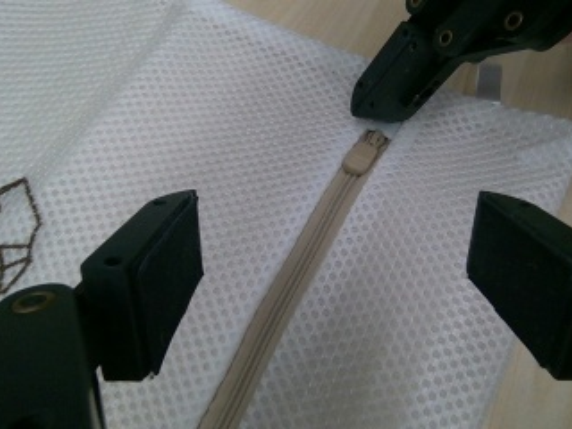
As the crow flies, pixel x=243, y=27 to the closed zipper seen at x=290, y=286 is 13.1 centimetres.
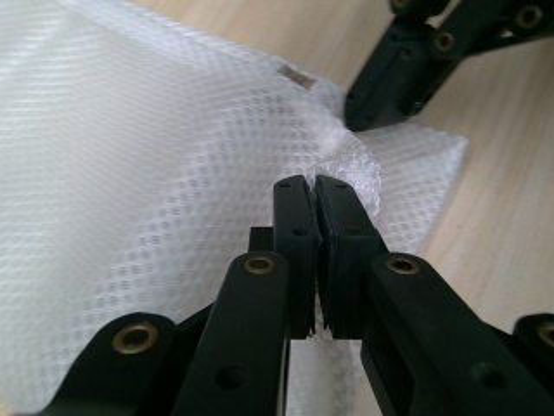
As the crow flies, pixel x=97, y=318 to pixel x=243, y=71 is 11.3 centimetres.
